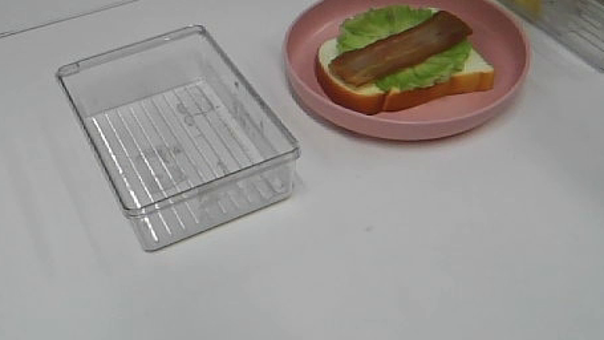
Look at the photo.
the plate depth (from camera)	590mm
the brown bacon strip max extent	121mm
